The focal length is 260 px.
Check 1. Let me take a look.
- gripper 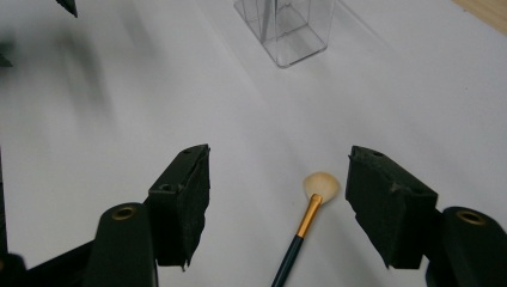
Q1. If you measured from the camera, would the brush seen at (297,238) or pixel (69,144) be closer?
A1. brush seen at (297,238)

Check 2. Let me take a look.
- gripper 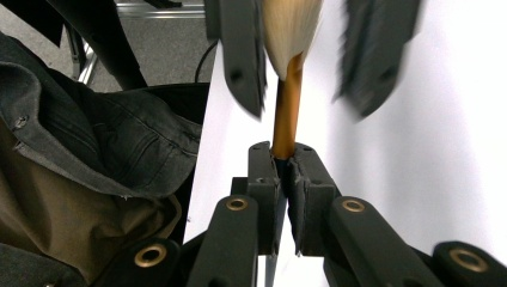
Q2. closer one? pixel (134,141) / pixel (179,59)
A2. pixel (134,141)

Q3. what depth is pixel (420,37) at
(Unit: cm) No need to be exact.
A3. 23

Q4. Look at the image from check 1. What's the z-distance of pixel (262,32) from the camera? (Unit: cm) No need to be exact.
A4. 27

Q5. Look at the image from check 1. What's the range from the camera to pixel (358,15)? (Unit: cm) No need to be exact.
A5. 29

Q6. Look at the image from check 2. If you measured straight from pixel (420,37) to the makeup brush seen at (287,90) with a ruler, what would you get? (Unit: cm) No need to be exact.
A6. 21

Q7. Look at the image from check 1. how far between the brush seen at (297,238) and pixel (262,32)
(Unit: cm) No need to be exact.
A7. 20

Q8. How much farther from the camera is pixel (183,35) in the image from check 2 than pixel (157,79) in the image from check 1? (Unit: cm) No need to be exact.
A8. 71

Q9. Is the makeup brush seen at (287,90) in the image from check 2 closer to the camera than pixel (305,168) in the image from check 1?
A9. Yes.

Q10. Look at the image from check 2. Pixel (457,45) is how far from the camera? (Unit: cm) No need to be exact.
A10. 22

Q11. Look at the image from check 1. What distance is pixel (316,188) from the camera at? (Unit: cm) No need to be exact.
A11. 21

